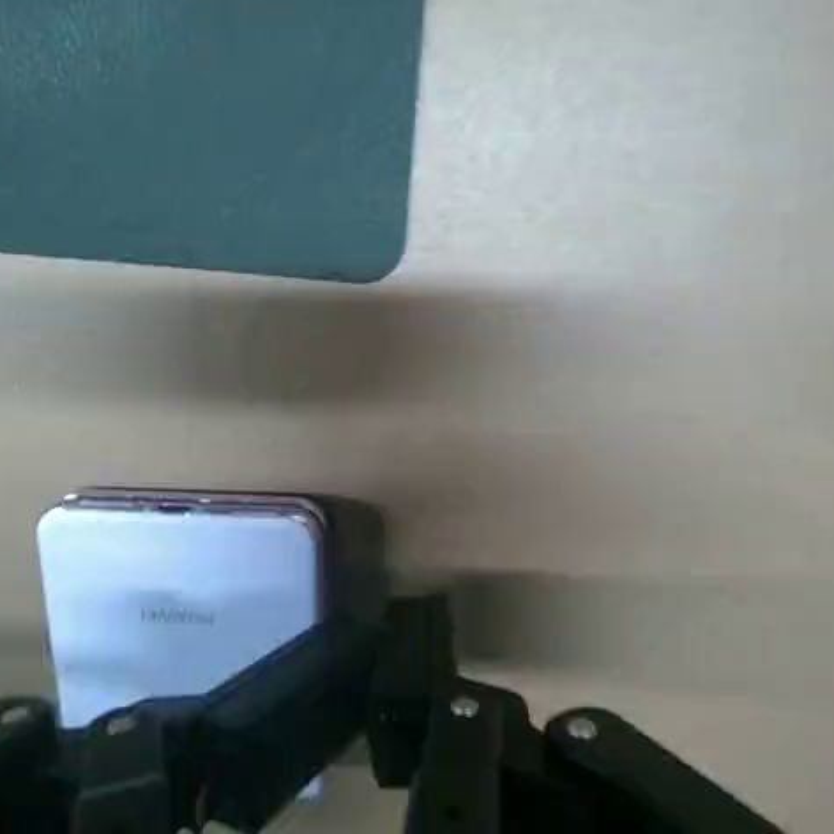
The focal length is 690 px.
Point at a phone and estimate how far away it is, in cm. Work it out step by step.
Position in the image: (179, 596)
Edges: (45, 616), (335, 571)
Size in pixels = sqrt((335 - 45)**2 + (616 - 571)**2) = 293 px
Actual size ~ 7.7 cm
Depth = focal length * actual size / size in pixels = 690 * 7.7 / 293 = 18.1 cm
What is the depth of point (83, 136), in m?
0.16
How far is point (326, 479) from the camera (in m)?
0.18
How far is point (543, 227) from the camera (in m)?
0.16
